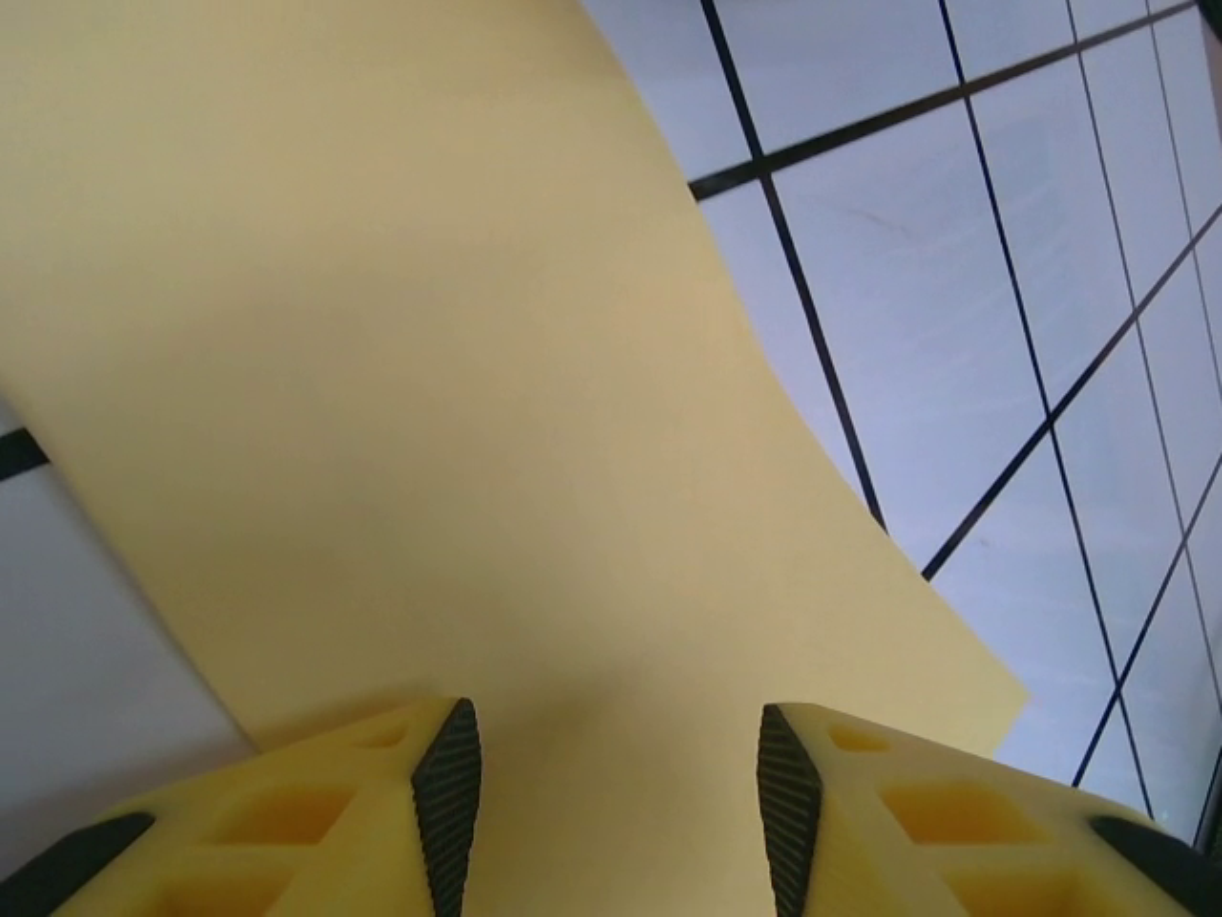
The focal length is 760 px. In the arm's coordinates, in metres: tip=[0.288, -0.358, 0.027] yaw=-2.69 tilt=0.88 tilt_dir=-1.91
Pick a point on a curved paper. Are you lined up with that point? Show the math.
Curved paper: pixel (478, 383)
Going straight down, the gripper lands at: (534, 713)
Error right in the image ≈ -0.011 m
Error up in the image ≈ 0.046 m
Image right, in the arm's axes = (cos(yaw), sin(yaw)) = (cos(-2.69), sin(-2.69)) = (-0.900, -0.436)
Image up, in the arm's axes = (-sin(yaw), cos(yaw)) = (0.436, -0.900)
Move = error right * image right + error up * image up = -0.011 * (-0.900, -0.436) + 0.046 * (0.436, -0.900) = (0.030, -0.037) m
Goal = tip + move = (0.288, -0.358) + (0.030, -0.037) = (0.318, -0.395) m
Length of the move = sqrt(0.030^2 + (-0.037)^2) = 0.048 m
Lined up (within 0.02 m)? 0.048 >= 0.02, so no
